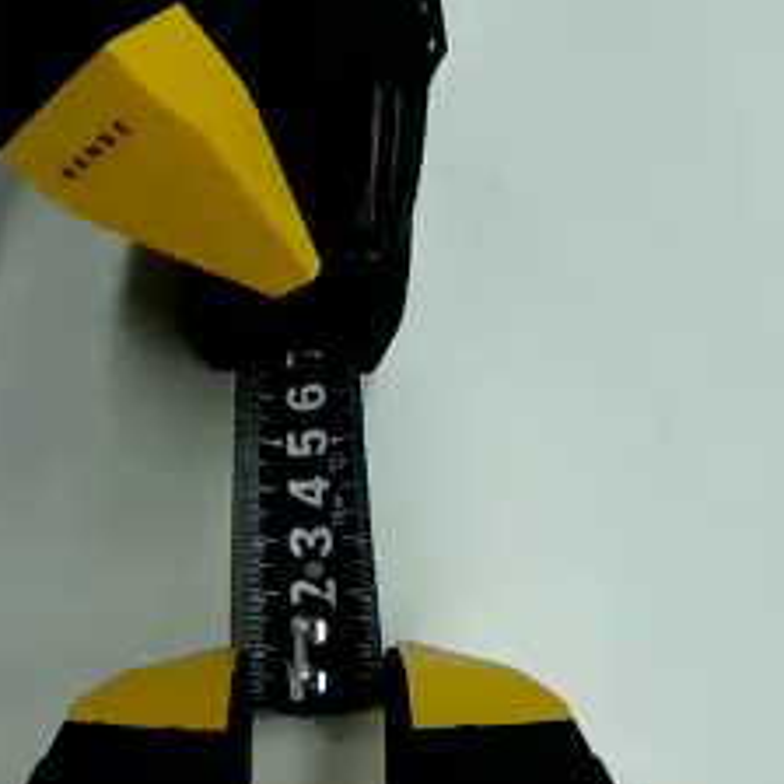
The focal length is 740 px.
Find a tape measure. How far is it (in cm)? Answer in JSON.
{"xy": [309, 635], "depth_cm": 11.3}
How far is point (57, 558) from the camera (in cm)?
13.6
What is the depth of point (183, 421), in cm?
15.4
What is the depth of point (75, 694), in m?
0.121
